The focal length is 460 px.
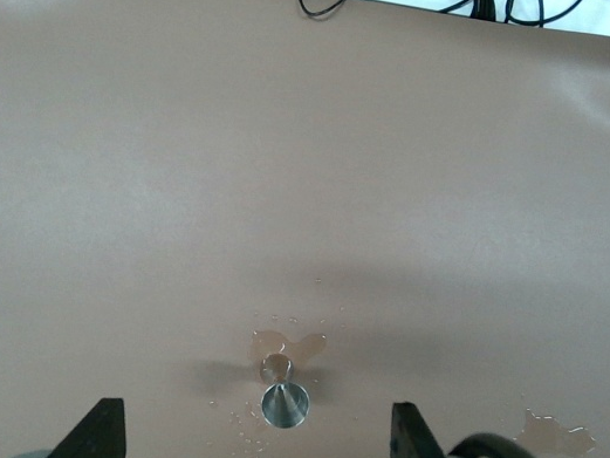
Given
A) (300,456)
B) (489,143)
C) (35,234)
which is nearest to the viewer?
(35,234)

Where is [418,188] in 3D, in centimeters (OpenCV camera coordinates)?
(14.2, -5.1, 57.8)

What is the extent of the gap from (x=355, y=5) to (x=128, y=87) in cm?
29.3

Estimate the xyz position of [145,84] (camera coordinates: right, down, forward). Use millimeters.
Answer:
(-189, -170, 538)

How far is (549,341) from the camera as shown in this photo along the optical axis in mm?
599

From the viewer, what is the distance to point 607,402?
1.994 feet

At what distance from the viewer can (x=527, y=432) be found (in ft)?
1.95

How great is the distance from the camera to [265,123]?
1.822 feet

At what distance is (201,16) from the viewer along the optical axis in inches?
21.57

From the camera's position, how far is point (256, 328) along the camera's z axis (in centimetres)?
55.0

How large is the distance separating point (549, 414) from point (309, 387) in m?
0.32

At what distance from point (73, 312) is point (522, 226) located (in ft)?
1.87

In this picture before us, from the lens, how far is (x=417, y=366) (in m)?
0.57

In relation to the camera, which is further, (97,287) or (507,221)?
(507,221)

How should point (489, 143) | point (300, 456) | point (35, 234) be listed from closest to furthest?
1. point (35, 234)
2. point (300, 456)
3. point (489, 143)

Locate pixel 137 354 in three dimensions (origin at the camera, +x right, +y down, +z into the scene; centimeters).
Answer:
(-20.2, 15.1, 53.2)

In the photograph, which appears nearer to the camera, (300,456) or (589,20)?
(300,456)

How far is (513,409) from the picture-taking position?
0.59 meters

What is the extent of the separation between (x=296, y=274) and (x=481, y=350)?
0.26 metres

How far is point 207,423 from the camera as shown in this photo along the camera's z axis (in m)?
0.54

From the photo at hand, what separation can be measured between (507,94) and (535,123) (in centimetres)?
5.3

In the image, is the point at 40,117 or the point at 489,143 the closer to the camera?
the point at 40,117

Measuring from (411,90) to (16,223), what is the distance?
1.647 feet
